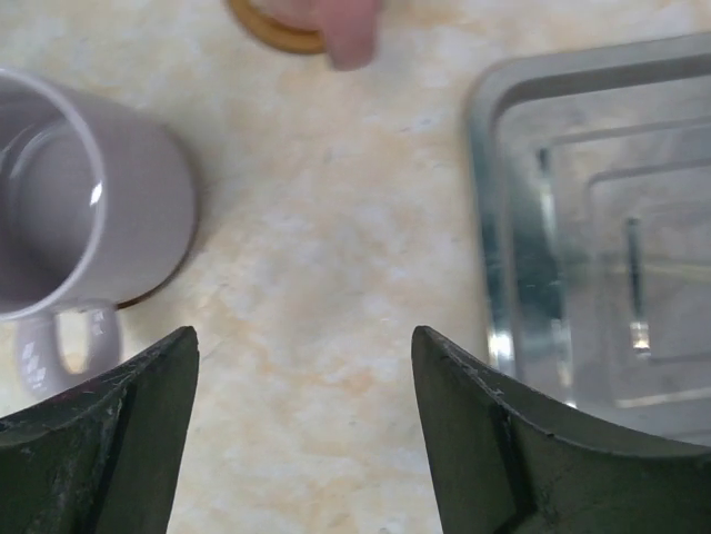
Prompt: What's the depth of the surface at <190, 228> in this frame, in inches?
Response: 9.5 inches

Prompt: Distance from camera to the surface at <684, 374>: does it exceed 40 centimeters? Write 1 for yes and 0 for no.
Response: 0

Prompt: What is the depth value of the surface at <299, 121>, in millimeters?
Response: 259 millimeters

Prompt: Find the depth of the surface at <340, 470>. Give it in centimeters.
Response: 27.2 centimeters

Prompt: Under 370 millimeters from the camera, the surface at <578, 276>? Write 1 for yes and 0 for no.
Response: 1

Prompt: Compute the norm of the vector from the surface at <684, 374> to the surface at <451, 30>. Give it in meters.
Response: 0.231 meters

